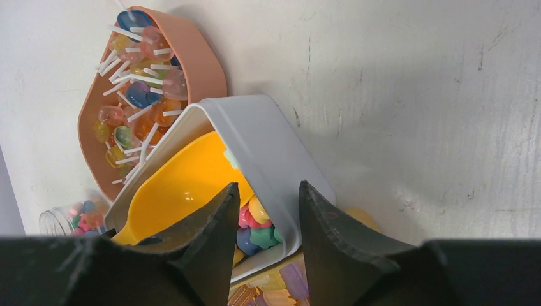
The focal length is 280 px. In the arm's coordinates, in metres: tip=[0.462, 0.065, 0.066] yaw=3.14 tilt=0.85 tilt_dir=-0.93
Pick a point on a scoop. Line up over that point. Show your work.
Scoop: pixel (198, 172)
Going straight down, the gripper lands at: (268, 188)
Error right in the picture ≈ -0.076 m
Error up in the picture ≈ -0.009 m (as if seen from straight overhead; perspective puts the point's pixel above the landing spot)
Picture right, in the arm's axes = (cos(yaw), sin(yaw)) = (cos(3.14), sin(3.14)) = (-1.000, 0.002)
Picture up, in the arm's axes = (-sin(yaw), cos(yaw)) = (-0.002, -1.000)
Move = error right × picture right + error up × picture up = -0.076 × (-1.000, 0.002) + (-0.009) × (-0.002, -1.000) = (0.076, 0.009) m
New position = tip + move = (0.462, 0.065) + (0.076, 0.009) = (0.538, 0.074) m
Length of the move = √(0.076² + 0.009²) = 0.077 m
Lined up before the move (within 0.02 m)? 0.077 ≥ 0.02, so no
